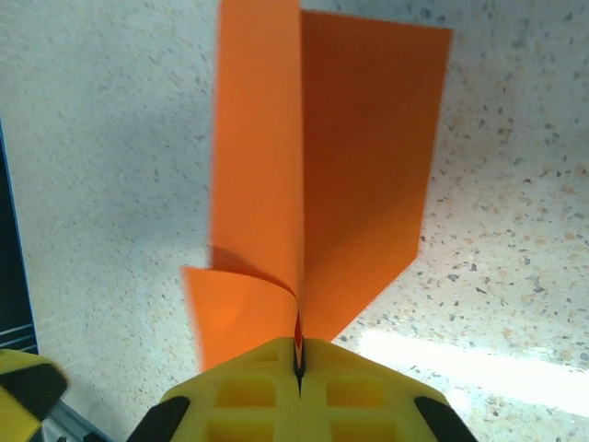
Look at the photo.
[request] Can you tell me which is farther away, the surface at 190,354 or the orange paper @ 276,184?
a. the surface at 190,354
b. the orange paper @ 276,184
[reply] a. the surface at 190,354
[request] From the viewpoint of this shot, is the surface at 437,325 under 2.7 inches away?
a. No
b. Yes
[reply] a. No
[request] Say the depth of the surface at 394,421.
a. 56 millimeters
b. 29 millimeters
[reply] a. 56 millimeters
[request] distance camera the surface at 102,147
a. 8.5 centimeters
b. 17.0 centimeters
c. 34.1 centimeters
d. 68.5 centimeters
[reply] c. 34.1 centimeters
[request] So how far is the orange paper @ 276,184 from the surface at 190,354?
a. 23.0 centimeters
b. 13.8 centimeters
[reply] a. 23.0 centimeters
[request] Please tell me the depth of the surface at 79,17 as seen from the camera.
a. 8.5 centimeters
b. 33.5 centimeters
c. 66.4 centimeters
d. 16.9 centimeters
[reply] b. 33.5 centimeters
